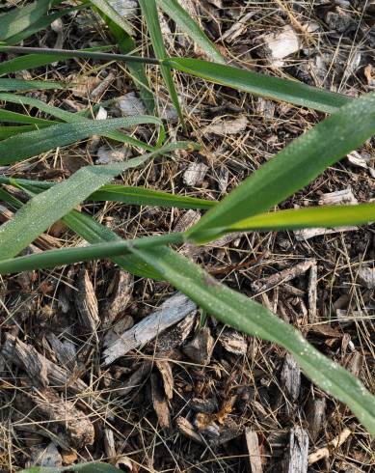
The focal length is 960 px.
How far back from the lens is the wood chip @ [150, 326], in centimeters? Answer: Approximately 61.4 cm
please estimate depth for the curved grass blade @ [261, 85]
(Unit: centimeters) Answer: Approximately 57.0 cm
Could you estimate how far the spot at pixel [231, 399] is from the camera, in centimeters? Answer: Approximately 60.7 cm
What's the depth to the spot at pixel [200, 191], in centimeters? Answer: Approximately 65.4 cm
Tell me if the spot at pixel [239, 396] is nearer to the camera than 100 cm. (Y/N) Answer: Y
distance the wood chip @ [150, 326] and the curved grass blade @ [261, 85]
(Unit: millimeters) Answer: Approximately 169 mm
